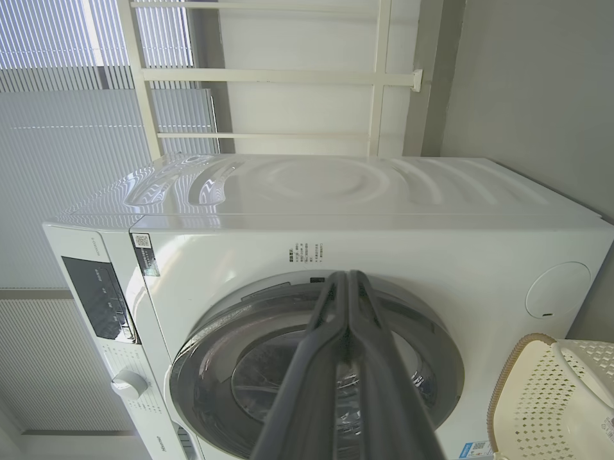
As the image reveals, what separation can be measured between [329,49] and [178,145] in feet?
1.807

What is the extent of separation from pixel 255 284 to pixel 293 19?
0.804 meters

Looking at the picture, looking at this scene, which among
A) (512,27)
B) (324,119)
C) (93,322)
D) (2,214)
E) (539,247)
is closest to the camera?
(539,247)

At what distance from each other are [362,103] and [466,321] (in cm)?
71.4

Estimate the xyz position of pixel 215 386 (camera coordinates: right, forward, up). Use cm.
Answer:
(-14.1, 50.3, -24.4)

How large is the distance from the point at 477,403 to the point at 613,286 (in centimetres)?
32.1

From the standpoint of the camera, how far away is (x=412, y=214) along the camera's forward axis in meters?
0.423

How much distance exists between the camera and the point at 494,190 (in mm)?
488

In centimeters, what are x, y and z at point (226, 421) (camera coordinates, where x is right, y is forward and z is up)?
(-13.4, 54.0, -32.4)

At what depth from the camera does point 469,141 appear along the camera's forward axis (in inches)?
29.83

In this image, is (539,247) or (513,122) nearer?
(539,247)

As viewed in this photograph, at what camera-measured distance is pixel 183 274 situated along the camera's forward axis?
1.431 feet

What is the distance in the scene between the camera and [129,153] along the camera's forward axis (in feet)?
3.575

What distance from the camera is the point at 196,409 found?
500 mm

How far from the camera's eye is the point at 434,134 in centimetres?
85.9

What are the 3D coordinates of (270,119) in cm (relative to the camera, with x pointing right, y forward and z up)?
(-10.8, 97.4, 34.2)

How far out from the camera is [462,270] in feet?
1.362

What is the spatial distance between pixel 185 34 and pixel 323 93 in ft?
1.373

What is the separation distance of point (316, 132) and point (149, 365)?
75.5 centimetres

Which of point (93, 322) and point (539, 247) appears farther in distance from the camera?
point (93, 322)

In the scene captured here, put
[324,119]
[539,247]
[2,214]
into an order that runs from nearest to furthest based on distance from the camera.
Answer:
[539,247], [324,119], [2,214]

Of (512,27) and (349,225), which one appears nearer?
(349,225)

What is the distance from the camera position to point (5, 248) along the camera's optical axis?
127.4cm
